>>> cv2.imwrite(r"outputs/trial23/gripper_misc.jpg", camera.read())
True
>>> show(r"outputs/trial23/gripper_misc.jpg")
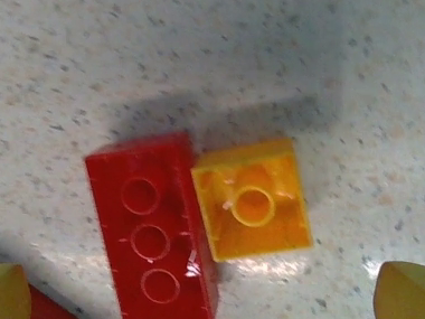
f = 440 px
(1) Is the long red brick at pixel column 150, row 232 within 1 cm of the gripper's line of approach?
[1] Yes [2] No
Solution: 2
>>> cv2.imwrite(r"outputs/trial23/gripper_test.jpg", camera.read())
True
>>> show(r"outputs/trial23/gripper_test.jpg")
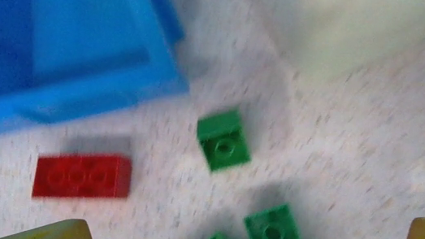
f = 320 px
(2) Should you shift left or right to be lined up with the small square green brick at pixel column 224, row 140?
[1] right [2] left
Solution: 2
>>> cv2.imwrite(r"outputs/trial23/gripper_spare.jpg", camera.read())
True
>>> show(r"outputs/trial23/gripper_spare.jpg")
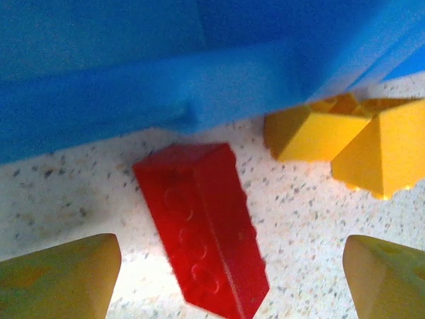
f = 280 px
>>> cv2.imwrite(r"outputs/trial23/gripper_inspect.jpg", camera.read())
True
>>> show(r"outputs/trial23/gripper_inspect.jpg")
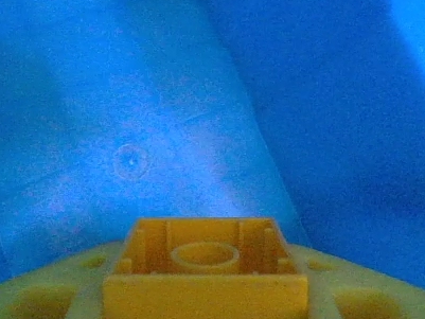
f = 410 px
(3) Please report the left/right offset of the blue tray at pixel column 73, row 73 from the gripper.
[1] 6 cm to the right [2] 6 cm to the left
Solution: 2
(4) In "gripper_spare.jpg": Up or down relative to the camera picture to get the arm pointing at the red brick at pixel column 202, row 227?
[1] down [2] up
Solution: 2
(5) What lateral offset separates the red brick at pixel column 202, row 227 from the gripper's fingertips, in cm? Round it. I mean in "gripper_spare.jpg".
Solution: 1 cm to the left
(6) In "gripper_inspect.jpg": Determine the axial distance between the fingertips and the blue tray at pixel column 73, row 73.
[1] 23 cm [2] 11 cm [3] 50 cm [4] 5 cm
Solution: 2
